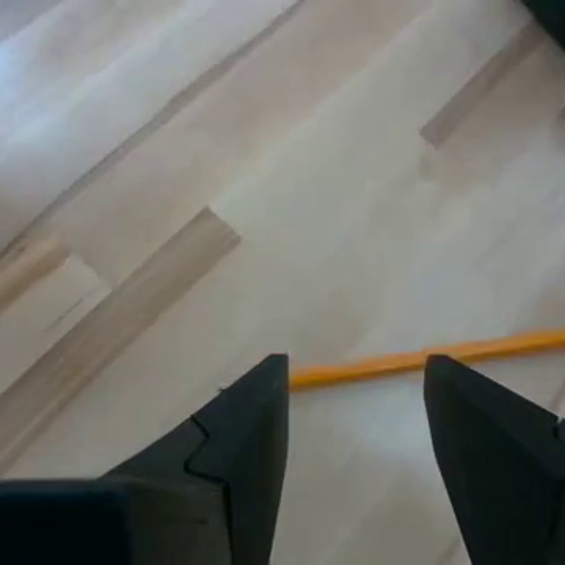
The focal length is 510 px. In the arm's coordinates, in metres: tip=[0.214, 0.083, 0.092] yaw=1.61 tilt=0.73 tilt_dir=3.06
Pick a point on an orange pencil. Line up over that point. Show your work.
Orange pencil: pixel (320, 375)
Spot straight below the gripper: (313, 428)
Gap right in the picture ~ 0.002 m
Gap up in the picture ~ 0.021 m
Picture right, in the arm's axes = (cos(yaw), sin(yaw)) = (cos(1.61), sin(1.61)) = (-0.039, 0.999)
Picture up, in the arm's axes = (-sin(yaw), cos(yaw)) = (-0.999, -0.039)
Move = gap right * picture right + gap up * picture up = 0.002 * (-0.039, 0.999) + 0.021 * (-0.999, -0.039) = (-0.021, 0.001) m
Goal = tip + move = (0.214, 0.083) + (-0.021, 0.001) = (0.193, 0.084) m
Distance to move = sqrt((-0.021)**2 + 0.001**2) = 0.021 m
Lined up before the move (within 0.02 m)? 0.021 >= 0.02, so no
